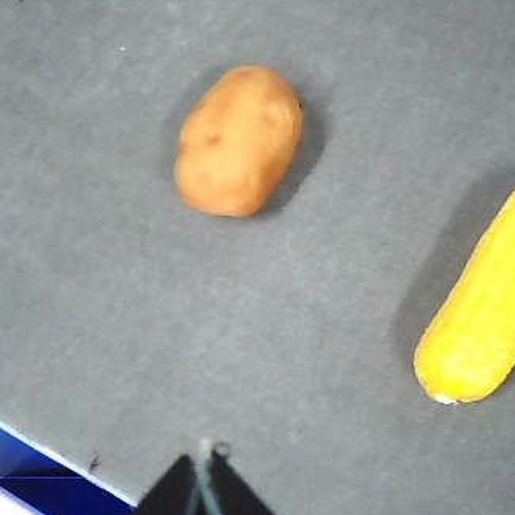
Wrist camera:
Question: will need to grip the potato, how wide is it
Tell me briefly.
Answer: Edge to edge, the potato spans 6 centimetres.

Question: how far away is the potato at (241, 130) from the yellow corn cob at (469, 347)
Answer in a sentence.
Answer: The yellow corn cob at (469, 347) and the potato at (241, 130) sit about 16 centimetres from each other.

